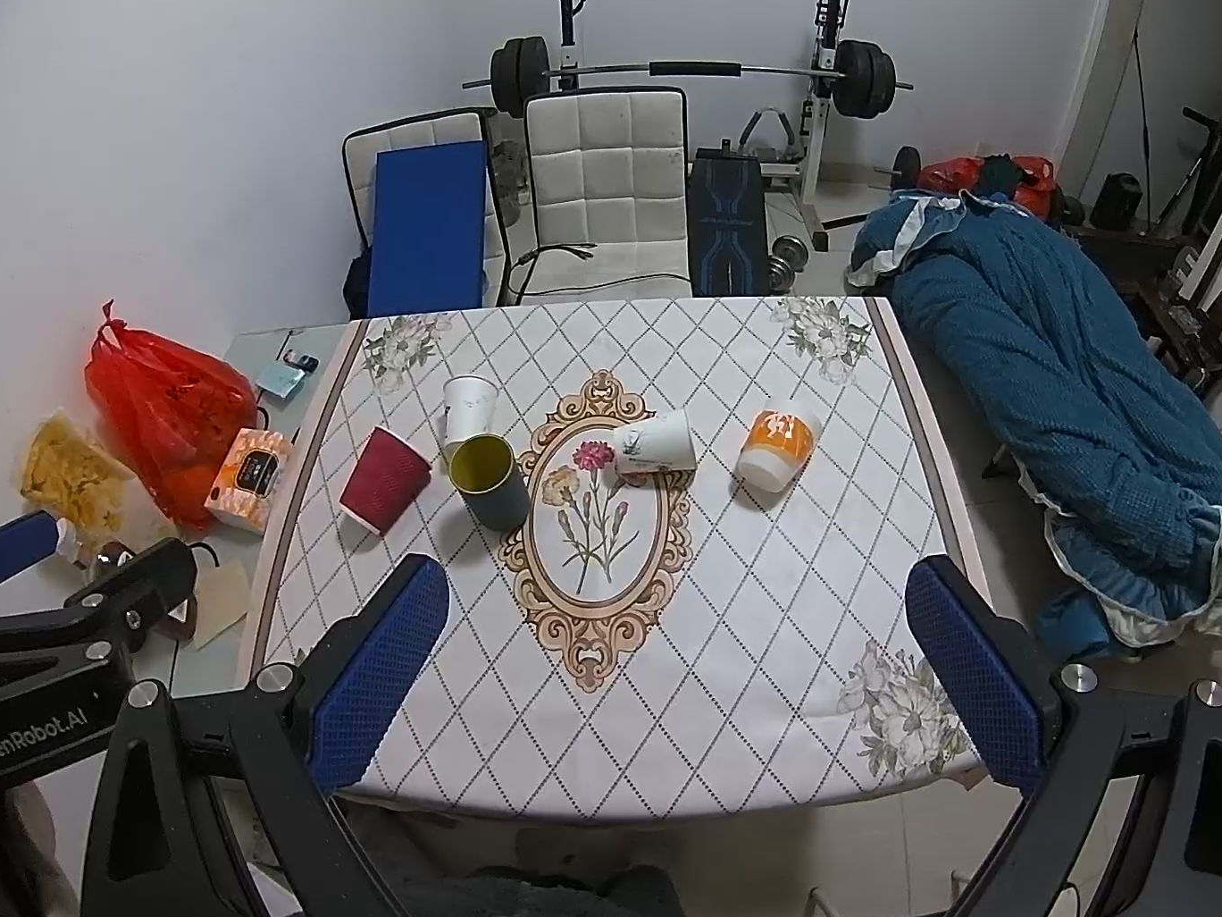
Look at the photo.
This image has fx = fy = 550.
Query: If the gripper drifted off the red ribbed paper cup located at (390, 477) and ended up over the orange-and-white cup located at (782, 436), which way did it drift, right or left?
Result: right
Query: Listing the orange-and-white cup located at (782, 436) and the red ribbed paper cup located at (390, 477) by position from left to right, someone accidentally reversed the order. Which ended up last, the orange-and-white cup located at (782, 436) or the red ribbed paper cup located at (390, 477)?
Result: the red ribbed paper cup
